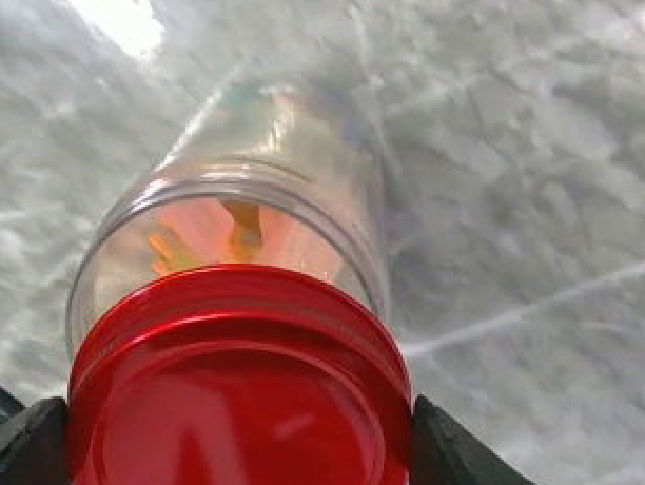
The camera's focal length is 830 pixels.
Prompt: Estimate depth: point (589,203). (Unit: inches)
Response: approximately 10.4 inches

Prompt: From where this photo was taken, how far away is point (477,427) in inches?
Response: approximately 11.6 inches

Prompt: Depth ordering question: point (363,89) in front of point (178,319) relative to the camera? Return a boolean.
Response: false

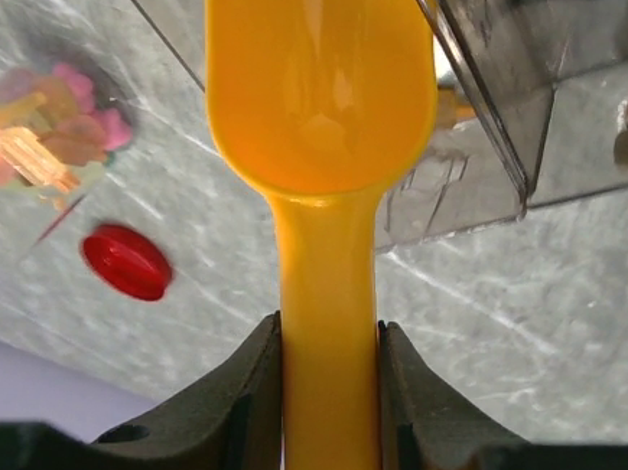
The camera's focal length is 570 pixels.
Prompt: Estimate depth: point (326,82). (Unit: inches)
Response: approximately 4.8 inches

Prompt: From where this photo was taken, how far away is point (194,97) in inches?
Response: approximately 10.8 inches

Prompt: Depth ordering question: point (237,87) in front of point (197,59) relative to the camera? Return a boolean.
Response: true

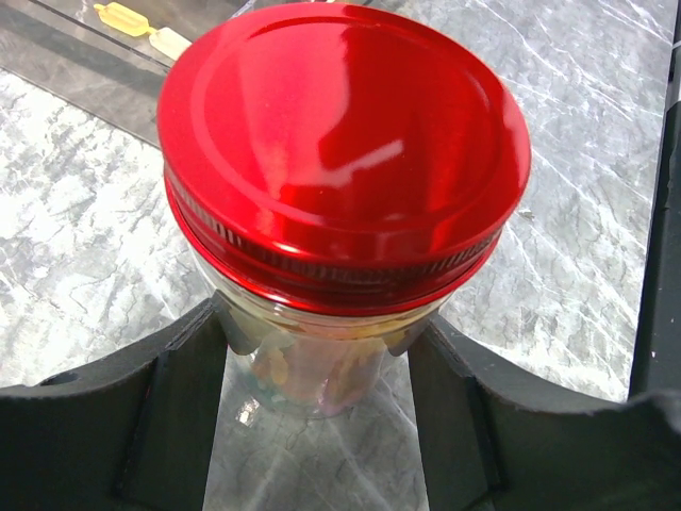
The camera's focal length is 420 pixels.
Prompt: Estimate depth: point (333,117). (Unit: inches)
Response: approximately 2.6 inches

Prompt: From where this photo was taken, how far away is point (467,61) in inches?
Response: approximately 3.1 inches

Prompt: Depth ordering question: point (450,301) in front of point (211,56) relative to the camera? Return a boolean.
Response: false

